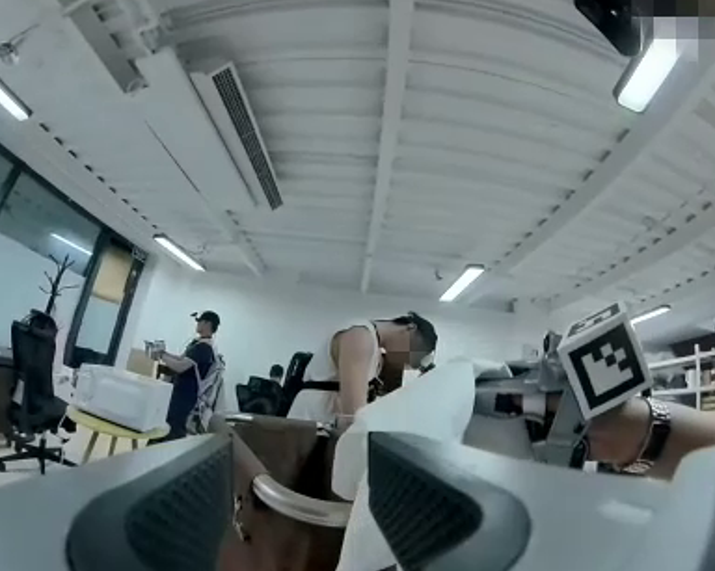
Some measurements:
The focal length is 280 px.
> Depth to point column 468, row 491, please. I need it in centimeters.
~5.2 cm.
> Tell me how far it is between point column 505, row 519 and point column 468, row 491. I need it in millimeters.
~10 mm.
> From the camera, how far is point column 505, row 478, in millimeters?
~56 mm.
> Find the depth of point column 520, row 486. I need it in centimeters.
~5.3 cm.
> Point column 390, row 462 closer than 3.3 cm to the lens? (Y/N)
N.
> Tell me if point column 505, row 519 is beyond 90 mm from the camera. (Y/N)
N.
